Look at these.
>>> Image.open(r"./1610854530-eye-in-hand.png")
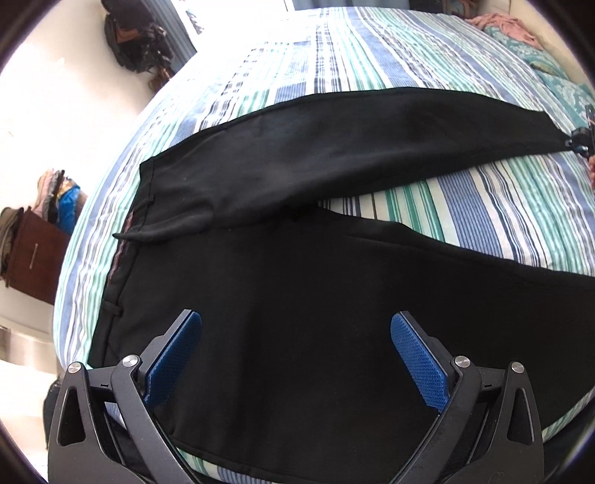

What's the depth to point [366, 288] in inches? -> 6.3 inches from the camera.
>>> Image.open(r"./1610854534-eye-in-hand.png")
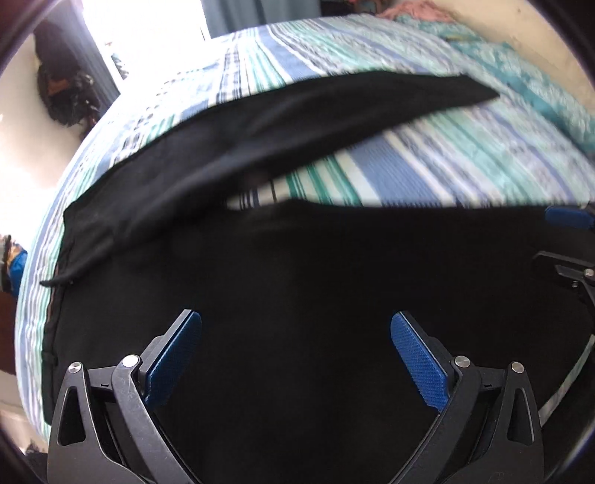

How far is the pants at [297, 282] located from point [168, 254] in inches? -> About 3.8 inches, straight-line.
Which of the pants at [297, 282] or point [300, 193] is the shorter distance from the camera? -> The pants at [297, 282], by the look of it.
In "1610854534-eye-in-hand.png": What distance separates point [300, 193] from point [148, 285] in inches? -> Just about 5.4 inches.
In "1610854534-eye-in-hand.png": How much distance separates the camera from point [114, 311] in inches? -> Its depth is about 5.4 inches.
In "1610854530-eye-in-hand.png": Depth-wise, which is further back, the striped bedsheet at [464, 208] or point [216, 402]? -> That would be the striped bedsheet at [464, 208].
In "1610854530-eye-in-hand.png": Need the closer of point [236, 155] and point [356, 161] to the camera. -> I'd say point [356, 161].
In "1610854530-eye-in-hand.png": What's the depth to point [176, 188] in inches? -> Looks like 10.3 inches.
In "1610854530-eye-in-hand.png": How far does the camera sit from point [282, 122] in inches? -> I'd say 10.7 inches.
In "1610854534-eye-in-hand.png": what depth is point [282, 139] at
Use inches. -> 7.9 inches.
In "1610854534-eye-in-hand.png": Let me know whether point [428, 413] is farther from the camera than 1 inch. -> Yes.
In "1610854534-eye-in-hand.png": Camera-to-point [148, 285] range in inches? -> 5.6 inches.
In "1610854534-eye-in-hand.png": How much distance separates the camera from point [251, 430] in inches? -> It's about 3.7 inches away.
